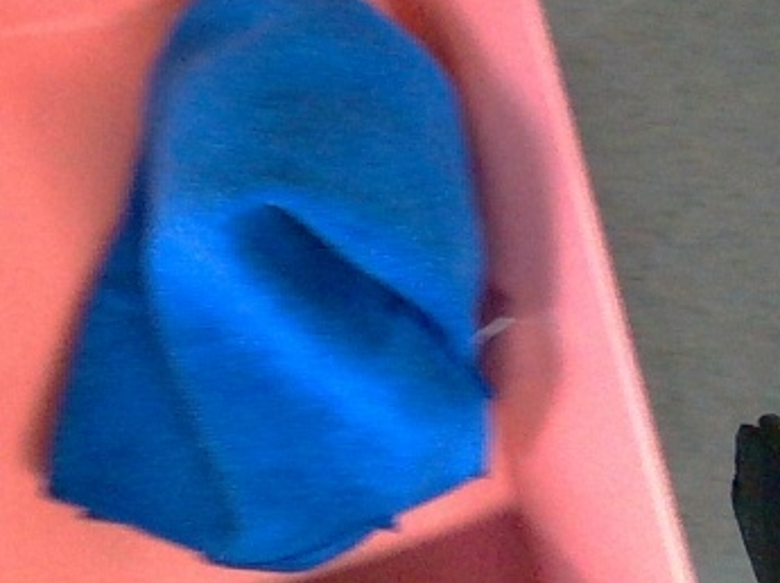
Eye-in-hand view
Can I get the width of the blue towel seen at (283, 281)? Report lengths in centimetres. 14.6 cm
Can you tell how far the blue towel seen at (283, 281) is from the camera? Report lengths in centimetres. 28.8 cm
